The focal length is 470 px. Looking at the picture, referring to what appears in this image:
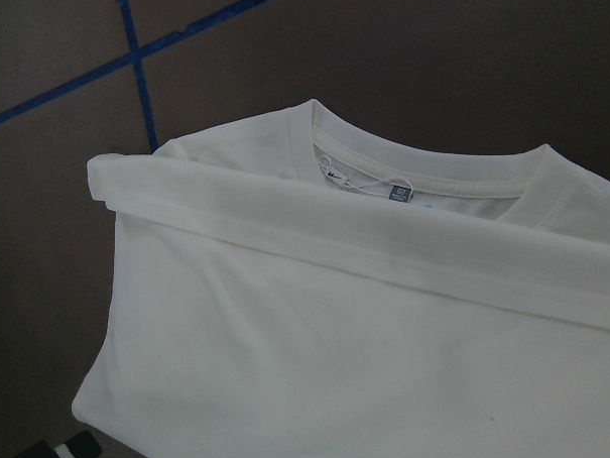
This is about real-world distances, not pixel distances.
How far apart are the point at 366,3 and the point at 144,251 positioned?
0.889 ft

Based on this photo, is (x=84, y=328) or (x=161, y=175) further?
(x=84, y=328)

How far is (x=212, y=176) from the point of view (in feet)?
1.252

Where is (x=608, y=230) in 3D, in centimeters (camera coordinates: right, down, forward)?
(18.6, 0.1, 28.3)

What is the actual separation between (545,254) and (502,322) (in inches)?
2.11

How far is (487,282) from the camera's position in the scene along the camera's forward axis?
1.006 feet

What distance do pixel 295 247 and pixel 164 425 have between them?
0.195m

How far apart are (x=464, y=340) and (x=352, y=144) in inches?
6.23

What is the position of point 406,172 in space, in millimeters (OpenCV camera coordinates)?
(72, -40, 329)

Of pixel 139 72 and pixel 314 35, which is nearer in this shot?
pixel 314 35

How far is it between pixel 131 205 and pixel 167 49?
138 mm

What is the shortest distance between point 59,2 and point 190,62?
0.552ft

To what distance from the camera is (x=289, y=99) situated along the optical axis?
0.360m

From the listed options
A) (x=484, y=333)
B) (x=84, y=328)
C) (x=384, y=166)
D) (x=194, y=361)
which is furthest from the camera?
(x=84, y=328)

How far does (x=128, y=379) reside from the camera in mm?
417

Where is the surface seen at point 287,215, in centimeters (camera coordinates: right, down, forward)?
(-1.3, -1.0, 35.8)

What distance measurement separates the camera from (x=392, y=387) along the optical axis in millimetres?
329

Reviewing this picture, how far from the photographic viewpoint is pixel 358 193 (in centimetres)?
33.9

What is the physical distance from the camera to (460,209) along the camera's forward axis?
1.037 feet

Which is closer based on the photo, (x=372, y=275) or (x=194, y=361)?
(x=372, y=275)

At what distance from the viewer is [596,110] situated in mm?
286

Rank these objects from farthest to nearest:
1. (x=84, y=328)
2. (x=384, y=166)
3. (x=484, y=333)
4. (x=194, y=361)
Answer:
(x=84, y=328) → (x=194, y=361) → (x=384, y=166) → (x=484, y=333)

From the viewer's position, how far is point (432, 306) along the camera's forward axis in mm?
324
